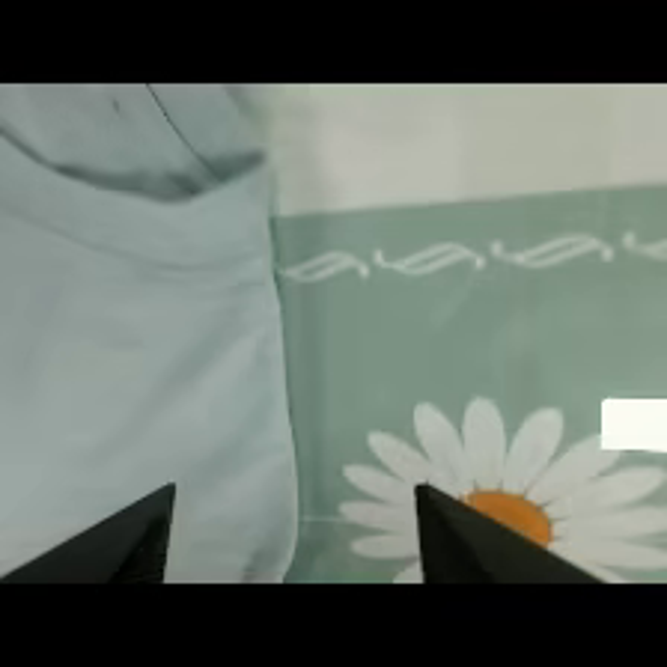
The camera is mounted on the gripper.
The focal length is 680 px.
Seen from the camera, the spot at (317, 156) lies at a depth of 0.209 meters.
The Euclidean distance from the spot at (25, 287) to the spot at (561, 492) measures 0.219 meters.
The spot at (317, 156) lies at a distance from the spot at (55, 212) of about 0.099 meters.
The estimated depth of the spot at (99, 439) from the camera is 0.307 meters.
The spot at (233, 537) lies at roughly 0.318 meters from the camera.
